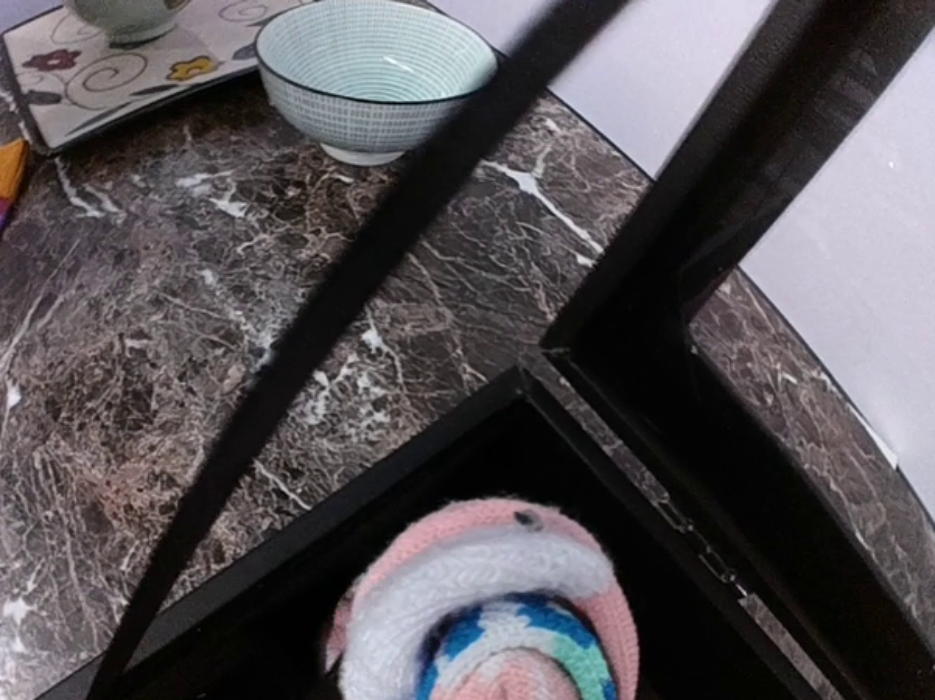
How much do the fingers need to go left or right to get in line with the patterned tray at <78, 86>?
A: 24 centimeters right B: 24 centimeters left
B: 24 centimeters left
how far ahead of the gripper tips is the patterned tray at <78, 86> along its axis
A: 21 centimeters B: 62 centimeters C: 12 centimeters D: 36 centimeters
A: 21 centimeters
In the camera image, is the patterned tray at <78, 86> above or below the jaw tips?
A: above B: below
A: above
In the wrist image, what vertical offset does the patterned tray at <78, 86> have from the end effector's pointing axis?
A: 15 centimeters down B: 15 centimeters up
B: 15 centimeters up
